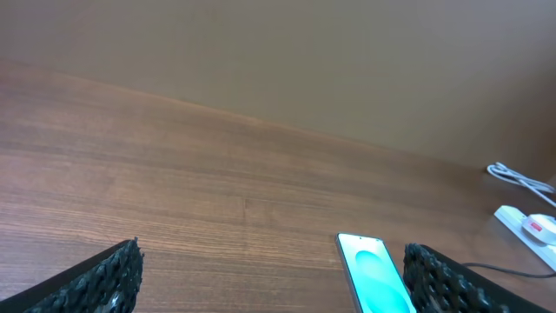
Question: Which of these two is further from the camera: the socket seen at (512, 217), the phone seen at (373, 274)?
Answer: socket

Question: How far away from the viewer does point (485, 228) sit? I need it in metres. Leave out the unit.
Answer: 0.516

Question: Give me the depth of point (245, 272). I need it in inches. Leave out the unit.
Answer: 11.3

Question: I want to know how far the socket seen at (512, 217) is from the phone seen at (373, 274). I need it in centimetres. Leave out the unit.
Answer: 40.6

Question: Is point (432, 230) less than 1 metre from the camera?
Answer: yes

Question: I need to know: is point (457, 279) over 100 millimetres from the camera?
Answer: no

